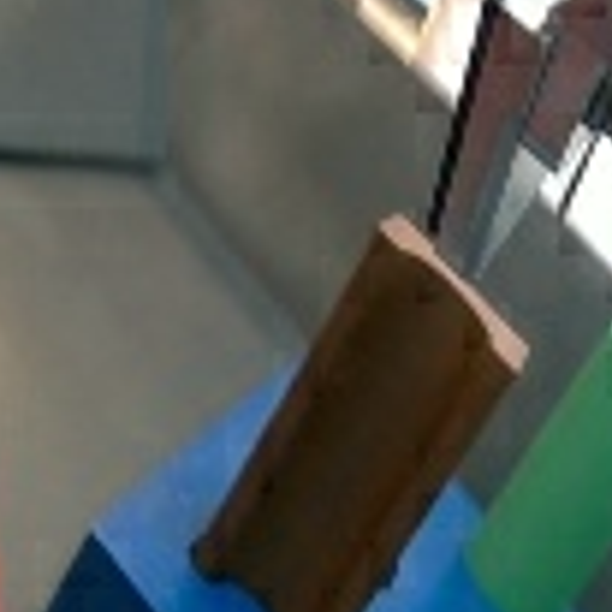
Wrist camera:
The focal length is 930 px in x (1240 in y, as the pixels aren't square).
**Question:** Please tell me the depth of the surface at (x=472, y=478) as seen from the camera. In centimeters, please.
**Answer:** 57.1

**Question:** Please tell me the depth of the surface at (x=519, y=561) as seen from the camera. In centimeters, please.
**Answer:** 40.9

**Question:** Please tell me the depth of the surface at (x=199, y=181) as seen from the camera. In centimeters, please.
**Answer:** 63.1

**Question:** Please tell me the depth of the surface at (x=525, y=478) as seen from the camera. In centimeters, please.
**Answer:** 41.2

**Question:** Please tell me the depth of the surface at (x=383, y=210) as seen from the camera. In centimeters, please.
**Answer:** 59.8

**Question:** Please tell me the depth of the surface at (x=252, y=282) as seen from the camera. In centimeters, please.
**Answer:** 61.4

